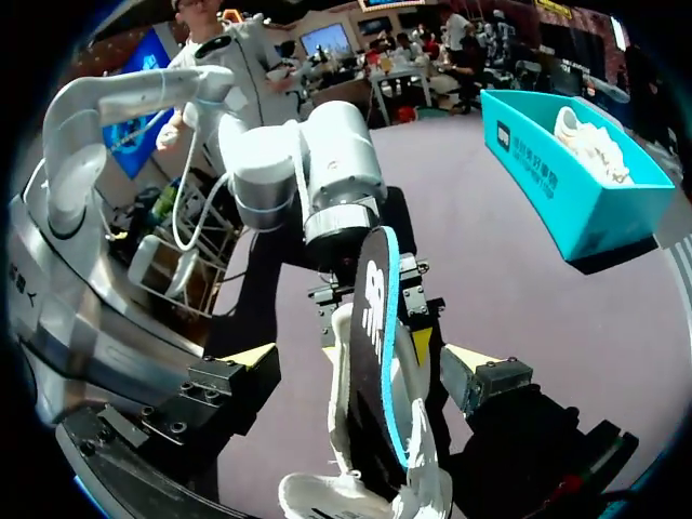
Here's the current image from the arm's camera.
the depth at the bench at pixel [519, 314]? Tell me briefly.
Estimated at 8.9 inches.
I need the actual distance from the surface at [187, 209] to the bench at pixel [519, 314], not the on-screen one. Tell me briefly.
Roughly 86.8 inches.
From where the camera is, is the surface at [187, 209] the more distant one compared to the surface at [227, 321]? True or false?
true
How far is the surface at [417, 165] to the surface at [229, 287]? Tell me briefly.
Estimated: 19.1 inches.
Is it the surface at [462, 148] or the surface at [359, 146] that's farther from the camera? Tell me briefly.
The surface at [462, 148] is more distant.
